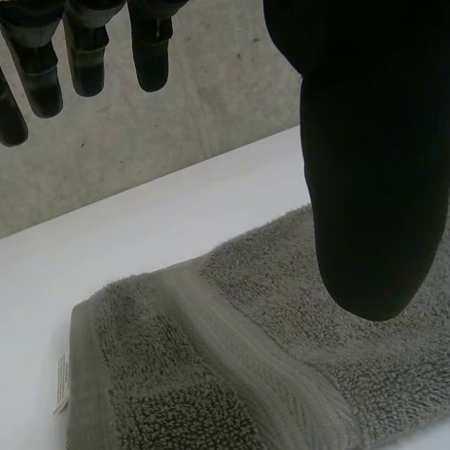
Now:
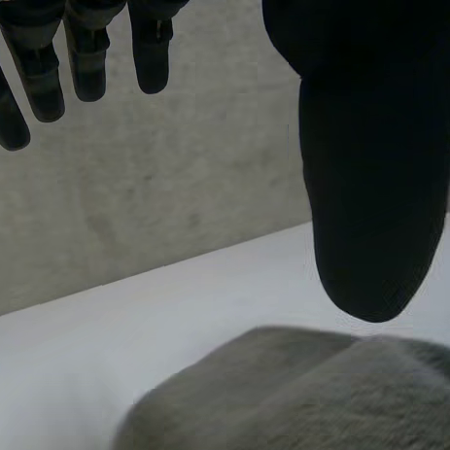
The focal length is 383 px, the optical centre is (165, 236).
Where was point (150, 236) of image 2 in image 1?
[259, 104]
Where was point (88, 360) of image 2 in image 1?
[227, 205]
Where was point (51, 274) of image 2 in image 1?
[169, 148]
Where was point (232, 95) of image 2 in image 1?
out of view
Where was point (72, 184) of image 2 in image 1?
[181, 54]
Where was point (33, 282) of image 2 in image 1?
[154, 157]
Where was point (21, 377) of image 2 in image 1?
[170, 223]
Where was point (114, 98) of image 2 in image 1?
out of view
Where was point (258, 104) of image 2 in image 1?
out of view
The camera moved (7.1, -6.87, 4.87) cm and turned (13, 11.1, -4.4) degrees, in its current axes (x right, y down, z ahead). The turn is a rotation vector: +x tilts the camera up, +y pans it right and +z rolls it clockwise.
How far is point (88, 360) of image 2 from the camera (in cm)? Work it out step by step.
In image 1: (227, 205)
Lens distortion: small
Corrected for the turn = (227, 205) rotated by (-13, -11.1, 4.4) degrees = (151, 294)
Parallax in y = 294 - 360 = -66 px
Pixels from centre = 294 - 236 = 58 px
Depth = (focal length * move down - pixels from centre * move ahead) / parallax = (383 * (-6.87) - 58 * 4.87) / (-66) = (-2631.21 - 282.46) / (-66) = -2913.67 / (-66) = 44.1 cm
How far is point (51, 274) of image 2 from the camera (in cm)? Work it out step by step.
In image 1: (169, 148)
Lens distortion: small
Corrected for the turn = (169, 148) rotated by (-13, -11.1, 4.4) degrees = (98, 234)
Parallax in x = 98 - 51 = 47 px
Pixels from centre = 98 - 165 = -67 px
Depth = (focal length * move right - pixels from centre * move ahead) / parallax = (383 * 7.1 - (-67) * 4.87) / 47 = (2719.3 - (-326.29)) / 47 = 3045.59 / 47 = 64.8 cm
